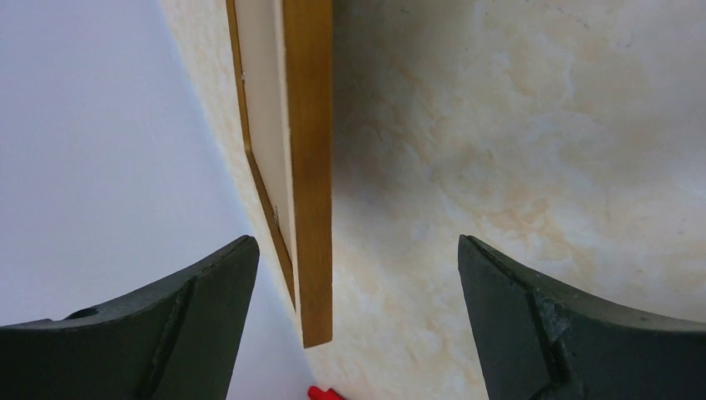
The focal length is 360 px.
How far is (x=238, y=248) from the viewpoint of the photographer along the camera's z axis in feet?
0.424

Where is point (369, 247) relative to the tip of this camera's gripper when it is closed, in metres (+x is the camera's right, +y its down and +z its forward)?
(0.011, 0.029, 0.220)

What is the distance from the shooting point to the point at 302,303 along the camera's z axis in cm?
21.4

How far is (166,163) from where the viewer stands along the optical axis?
61.0cm

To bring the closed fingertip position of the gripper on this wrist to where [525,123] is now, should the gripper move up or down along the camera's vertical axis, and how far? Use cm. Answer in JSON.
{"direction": "up", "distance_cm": 6.3}

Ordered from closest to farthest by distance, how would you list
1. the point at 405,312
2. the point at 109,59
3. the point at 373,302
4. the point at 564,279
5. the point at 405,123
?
the point at 564,279, the point at 405,123, the point at 405,312, the point at 373,302, the point at 109,59

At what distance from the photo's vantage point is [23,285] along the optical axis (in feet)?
1.573

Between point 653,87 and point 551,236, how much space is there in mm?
93

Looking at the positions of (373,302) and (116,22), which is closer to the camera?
(373,302)

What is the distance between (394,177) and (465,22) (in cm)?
13.1

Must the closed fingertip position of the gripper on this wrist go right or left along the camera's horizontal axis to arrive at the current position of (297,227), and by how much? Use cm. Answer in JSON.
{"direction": "left", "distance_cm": 3.2}

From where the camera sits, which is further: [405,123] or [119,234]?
[119,234]

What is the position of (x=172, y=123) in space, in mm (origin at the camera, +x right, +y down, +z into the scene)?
(-329, -135, 632)

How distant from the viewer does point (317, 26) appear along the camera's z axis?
0.467 feet

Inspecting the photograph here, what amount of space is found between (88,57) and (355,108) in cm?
54.2

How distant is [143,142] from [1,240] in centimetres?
22.6

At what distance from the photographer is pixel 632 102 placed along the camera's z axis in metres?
0.166

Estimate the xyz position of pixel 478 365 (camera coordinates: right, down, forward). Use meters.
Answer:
(0.100, 0.138, 0.299)

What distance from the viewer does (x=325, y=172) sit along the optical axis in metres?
0.177

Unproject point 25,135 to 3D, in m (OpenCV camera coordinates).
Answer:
(-0.487, -0.094, 0.520)

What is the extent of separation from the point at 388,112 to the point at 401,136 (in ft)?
0.072

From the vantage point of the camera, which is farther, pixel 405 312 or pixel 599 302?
pixel 405 312

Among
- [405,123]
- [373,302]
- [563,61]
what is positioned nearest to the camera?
[563,61]

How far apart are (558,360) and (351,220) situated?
30.6 centimetres

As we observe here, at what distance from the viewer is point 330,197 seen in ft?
0.606

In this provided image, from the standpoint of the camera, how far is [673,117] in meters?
0.157

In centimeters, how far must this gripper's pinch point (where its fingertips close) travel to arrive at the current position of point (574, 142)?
13.2
